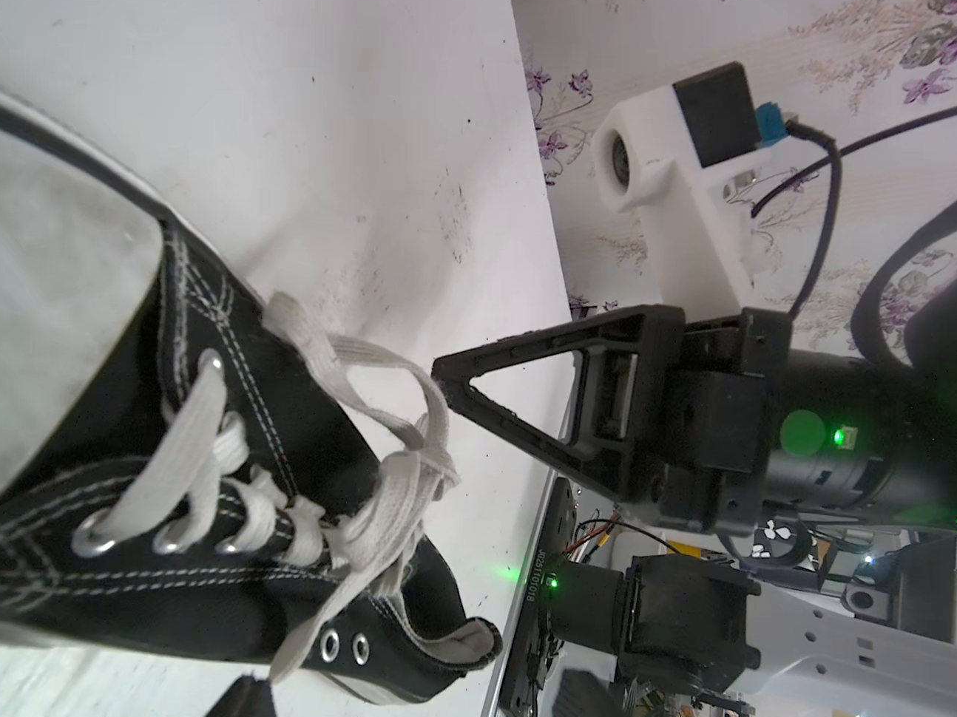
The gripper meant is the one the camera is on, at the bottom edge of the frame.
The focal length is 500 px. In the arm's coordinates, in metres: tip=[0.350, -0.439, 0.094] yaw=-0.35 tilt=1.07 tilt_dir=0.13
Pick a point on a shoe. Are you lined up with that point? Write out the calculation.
Shoe: pixel (36, 437)
Spot straight below the gripper: (232, 625)
Gap right in the picture ≈ -0.044 m
Gap up in the picture ≈ 0.048 m
Picture right, in the arm's axes = (cos(yaw), sin(yaw)) = (cos(-0.35), sin(-0.35)) = (0.939, -0.343)
Picture up, in the arm's axes = (-sin(yaw), cos(yaw)) = (0.343, 0.939)
Move = gap right · picture right + gap up · picture up = -0.044 · (0.939, -0.343) + 0.048 · (0.343, 0.939) = (-0.025, 0.060) m
Target = tip + move = (0.350, -0.439) + (-0.025, 0.060) = (0.325, -0.379) m
Length of the move = √((-0.025)² + 0.060²) = 0.065 m
Lined up (within 0.02 m)? 0.065 ≥ 0.02, so no
